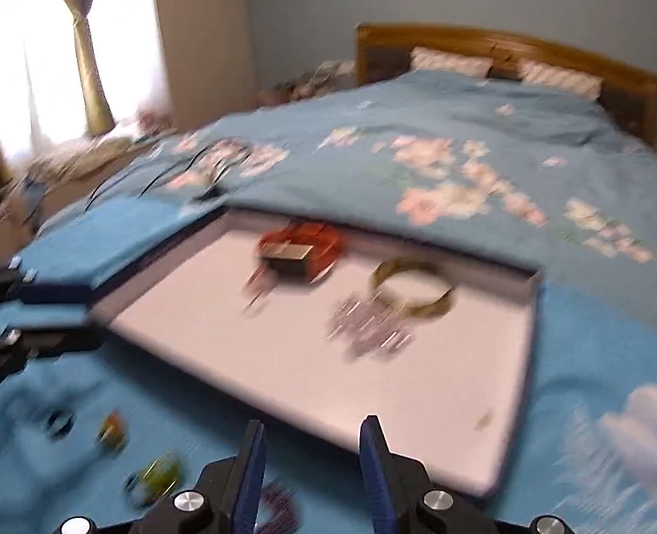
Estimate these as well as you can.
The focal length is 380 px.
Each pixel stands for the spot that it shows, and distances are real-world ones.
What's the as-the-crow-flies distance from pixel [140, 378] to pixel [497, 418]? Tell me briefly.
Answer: Approximately 220 millimeters.
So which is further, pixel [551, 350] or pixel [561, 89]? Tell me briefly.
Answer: Probably pixel [561, 89].
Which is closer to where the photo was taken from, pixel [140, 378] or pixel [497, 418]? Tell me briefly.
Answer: It's pixel [497, 418].
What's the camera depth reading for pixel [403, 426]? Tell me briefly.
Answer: Pixel [403, 426] sits about 182 millimeters away.
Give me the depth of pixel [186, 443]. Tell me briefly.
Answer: It's about 178 millimeters away.
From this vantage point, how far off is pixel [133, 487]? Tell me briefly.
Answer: That's 152 millimeters.
